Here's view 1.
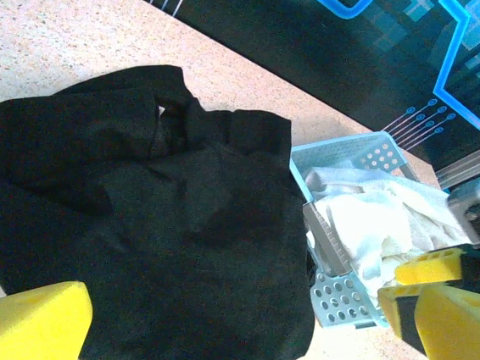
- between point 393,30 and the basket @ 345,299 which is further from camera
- Point 393,30
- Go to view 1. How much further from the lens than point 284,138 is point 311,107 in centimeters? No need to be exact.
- 27 centimeters
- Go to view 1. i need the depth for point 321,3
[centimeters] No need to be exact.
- 50 centimeters
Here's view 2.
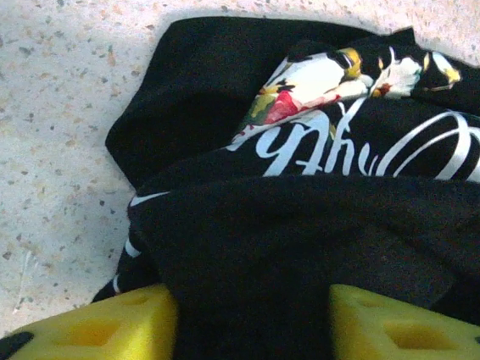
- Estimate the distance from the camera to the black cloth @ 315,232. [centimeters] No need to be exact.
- 8 centimeters
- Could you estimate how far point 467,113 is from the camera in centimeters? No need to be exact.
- 13 centimeters
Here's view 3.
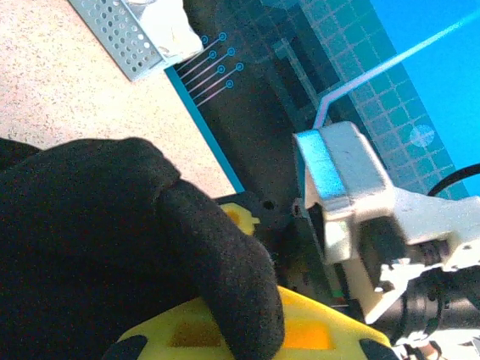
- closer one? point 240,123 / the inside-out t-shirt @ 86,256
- The inside-out t-shirt @ 86,256
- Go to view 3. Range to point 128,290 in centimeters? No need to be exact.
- 10 centimeters
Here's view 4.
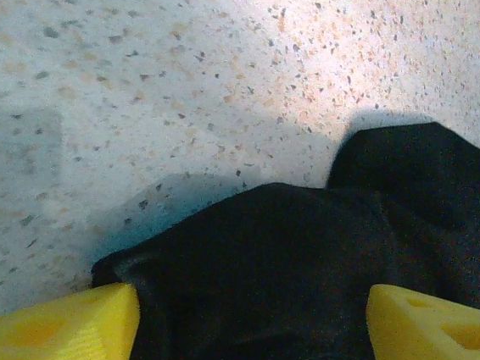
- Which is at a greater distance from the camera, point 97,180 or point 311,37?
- Point 311,37
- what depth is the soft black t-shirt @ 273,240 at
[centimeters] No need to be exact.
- 9 centimeters
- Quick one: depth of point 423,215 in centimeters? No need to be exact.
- 13 centimeters
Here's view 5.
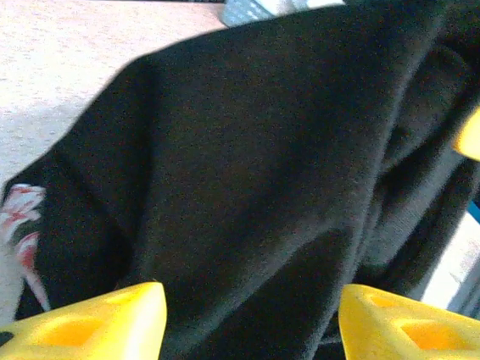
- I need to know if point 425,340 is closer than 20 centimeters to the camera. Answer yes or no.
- Yes
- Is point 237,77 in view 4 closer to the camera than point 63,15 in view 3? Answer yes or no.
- Yes
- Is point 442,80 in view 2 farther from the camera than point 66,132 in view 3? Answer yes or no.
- No
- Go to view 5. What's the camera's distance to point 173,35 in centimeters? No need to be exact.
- 58 centimeters
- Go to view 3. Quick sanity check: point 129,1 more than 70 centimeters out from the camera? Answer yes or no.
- No
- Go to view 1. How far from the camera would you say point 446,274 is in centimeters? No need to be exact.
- 28 centimeters
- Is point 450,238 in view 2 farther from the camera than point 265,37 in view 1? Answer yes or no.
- No
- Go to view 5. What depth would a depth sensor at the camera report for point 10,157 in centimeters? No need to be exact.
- 34 centimeters
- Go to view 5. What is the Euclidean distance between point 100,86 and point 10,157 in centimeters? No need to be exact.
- 15 centimeters
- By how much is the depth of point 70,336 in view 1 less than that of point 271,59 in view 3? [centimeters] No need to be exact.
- 60 centimeters
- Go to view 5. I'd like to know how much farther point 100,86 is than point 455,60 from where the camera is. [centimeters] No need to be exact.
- 35 centimeters
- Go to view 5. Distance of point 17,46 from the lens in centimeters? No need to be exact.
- 43 centimeters
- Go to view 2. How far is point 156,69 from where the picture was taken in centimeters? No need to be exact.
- 14 centimeters
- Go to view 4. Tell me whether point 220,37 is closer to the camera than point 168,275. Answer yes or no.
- No
